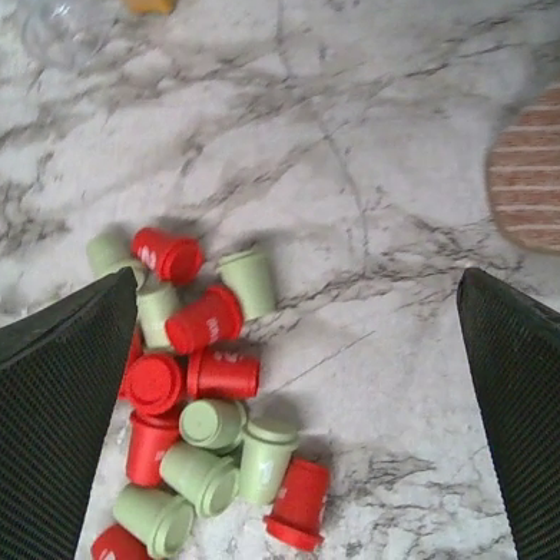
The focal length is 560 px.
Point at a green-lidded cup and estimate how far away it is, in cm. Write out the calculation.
Pixel: (156, 516)
Endpoints: (135, 535), (175, 495)
Size in pixels = √((175 − 135)² + (535 − 495)²) = 57 px
Actual size ≈ 3.1 cm
Depth = focal length × actual size / size in pixels = 560 × 3.1 / 57 = 30.5 cm
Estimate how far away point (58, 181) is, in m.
0.447
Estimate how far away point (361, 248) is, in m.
0.381
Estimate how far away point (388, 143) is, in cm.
39.9
